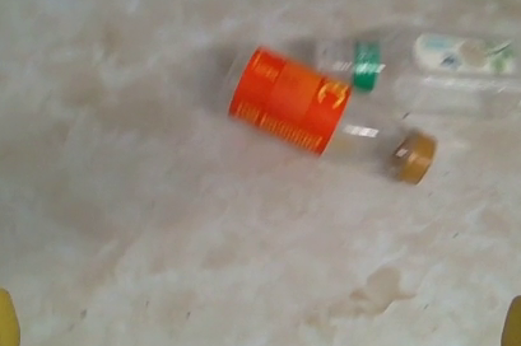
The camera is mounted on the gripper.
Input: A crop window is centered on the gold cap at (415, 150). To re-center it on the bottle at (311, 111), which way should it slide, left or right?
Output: left
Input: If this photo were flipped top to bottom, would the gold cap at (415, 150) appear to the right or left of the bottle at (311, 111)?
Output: right
